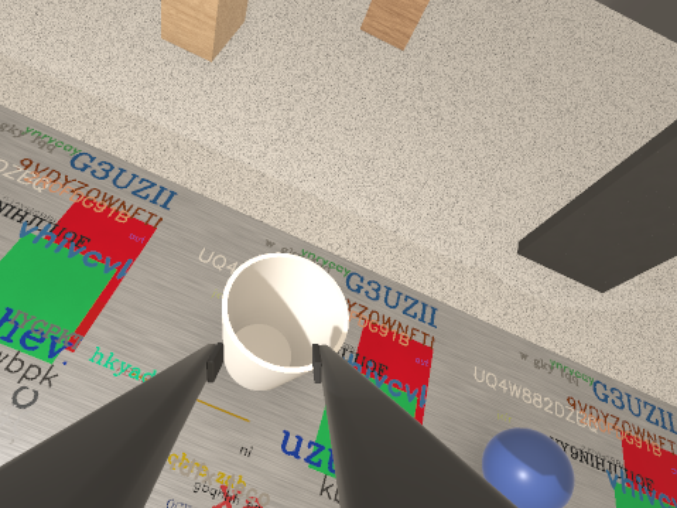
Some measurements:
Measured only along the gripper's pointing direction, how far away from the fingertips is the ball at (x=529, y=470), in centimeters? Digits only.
9.0
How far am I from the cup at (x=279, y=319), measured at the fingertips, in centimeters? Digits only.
14.8
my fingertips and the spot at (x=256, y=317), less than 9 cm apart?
nope
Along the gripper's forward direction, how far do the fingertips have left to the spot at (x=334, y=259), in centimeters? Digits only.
21.4
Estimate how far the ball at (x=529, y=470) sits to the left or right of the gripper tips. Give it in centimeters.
16.0 right
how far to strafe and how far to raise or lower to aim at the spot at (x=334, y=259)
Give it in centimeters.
4.4 right, 0.9 up
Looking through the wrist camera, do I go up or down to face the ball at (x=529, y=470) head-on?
down
